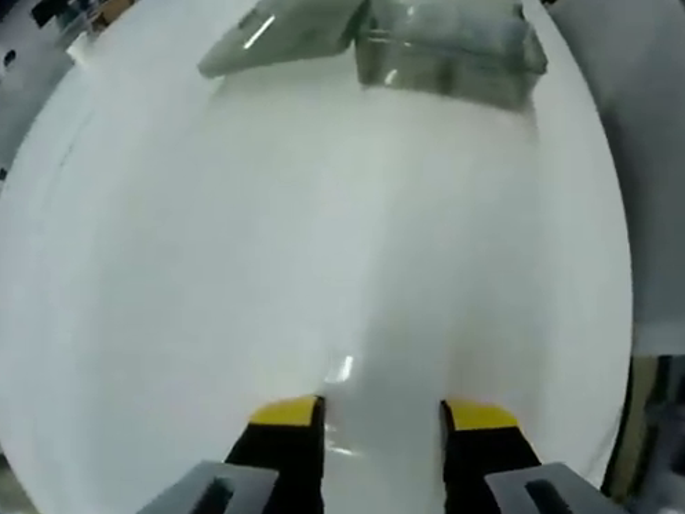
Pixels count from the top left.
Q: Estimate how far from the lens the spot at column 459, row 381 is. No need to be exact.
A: approx. 0.12 metres
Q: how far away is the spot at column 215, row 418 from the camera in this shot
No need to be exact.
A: approx. 0.13 metres
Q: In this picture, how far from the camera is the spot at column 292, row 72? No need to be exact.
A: approx. 0.19 metres
